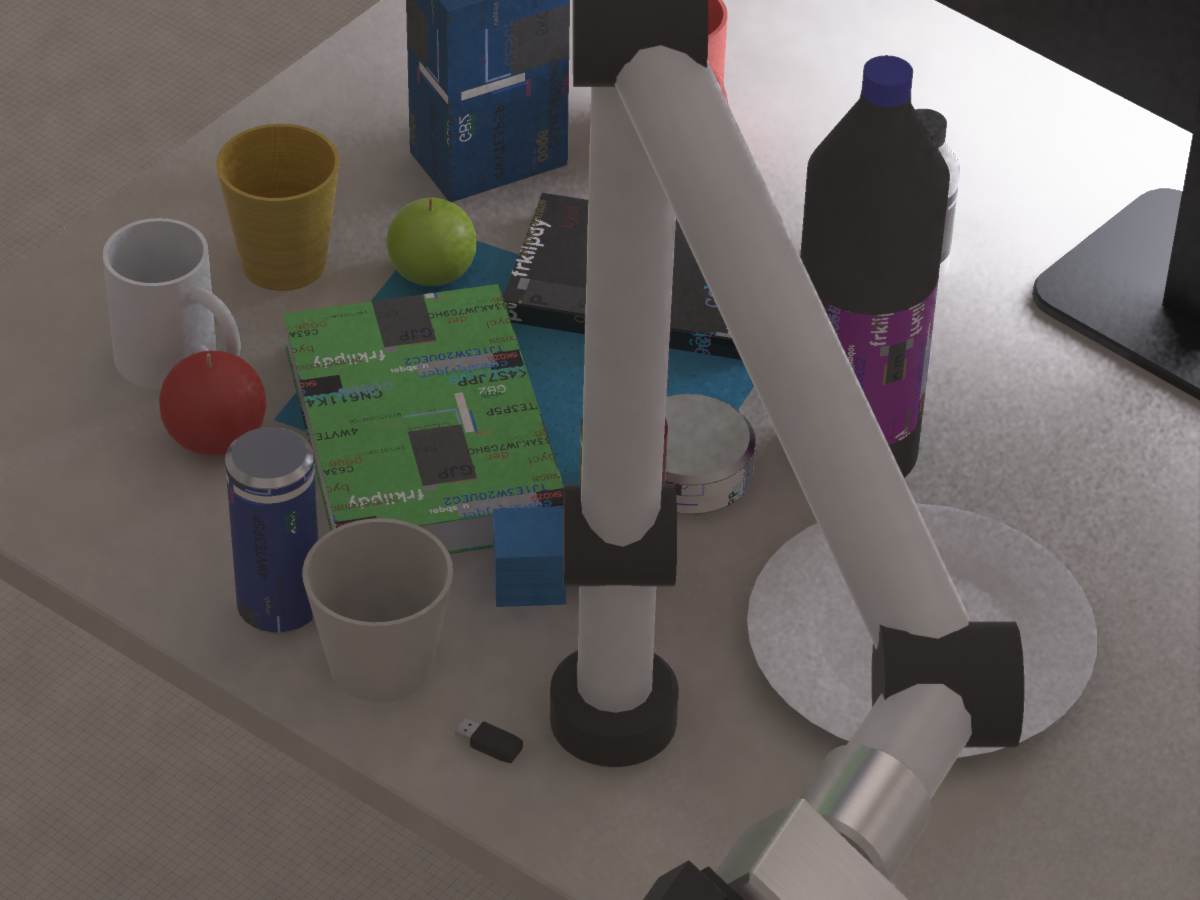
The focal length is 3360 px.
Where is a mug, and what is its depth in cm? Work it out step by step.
Pixel: (161, 299)
Edges: (132, 223), (181, 359)
Size in pixels = sqrt((181 - 132)^2 + (359 - 223)^2) = 145 px
True size: about 9.6 cm
Distance from the camera = focal length * true size / size in pixels = 3360 * 9.6 / 145 = 222.5 cm
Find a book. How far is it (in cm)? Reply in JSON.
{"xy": [422, 413], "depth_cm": 219.5}
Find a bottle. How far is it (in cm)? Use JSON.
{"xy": [880, 246], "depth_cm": 204.6}
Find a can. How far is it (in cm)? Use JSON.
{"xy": [707, 453], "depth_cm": 216.5}
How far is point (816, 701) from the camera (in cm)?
204.0
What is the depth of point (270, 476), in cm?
200.1
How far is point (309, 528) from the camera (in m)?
2.041
